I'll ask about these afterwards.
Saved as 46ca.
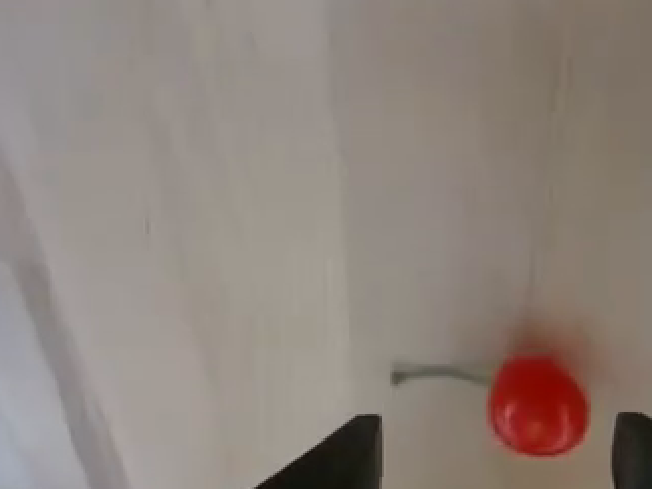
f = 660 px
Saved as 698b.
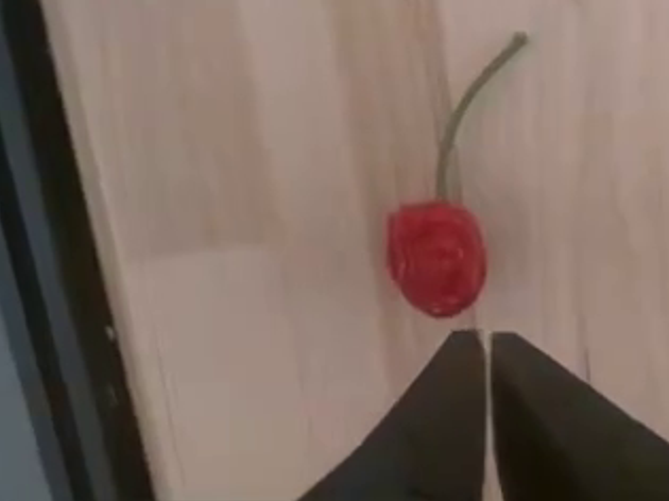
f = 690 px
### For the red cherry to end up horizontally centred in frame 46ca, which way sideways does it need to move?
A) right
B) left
B

